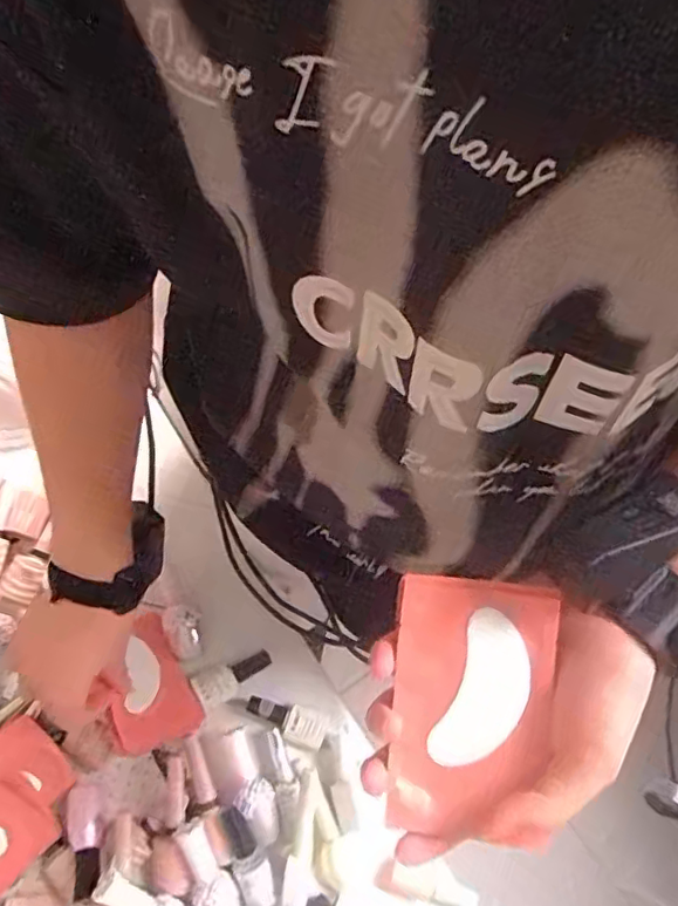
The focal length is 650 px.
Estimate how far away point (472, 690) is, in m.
0.29
